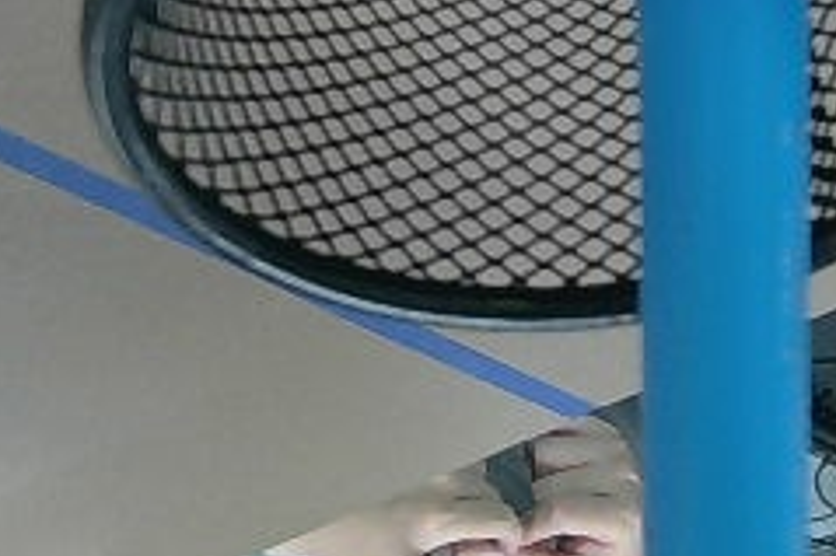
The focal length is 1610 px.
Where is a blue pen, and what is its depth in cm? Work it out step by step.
Location: (725, 459)
Edges: (645, 472), (809, 471)
Apparent size = sqrt((809 - 645)**2 + (472 - 471)**2) = 164 px
Real size ~ 1.2 cm
Distance = focal length * real size / apparent size = 1610 * 1.2 / 164 = 11.8 cm
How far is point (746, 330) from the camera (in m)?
0.11
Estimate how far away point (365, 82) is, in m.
0.20
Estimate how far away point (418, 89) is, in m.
0.20
